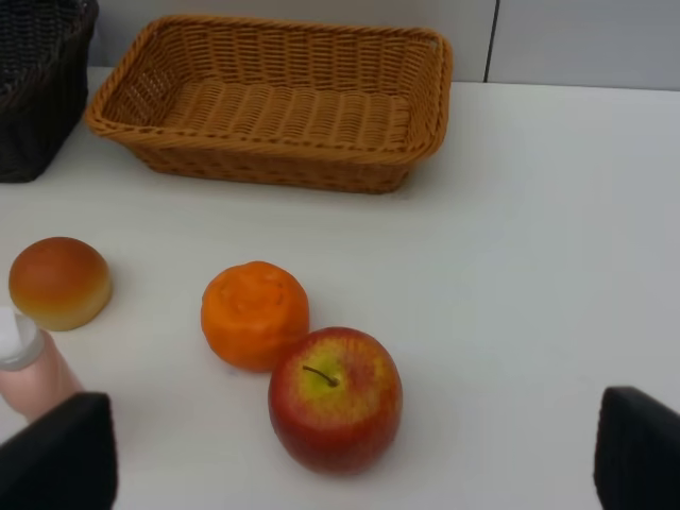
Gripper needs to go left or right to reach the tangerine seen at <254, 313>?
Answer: Left
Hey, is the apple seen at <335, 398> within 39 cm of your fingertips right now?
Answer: Yes
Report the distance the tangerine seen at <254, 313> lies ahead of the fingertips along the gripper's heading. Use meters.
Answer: Around 0.257 m
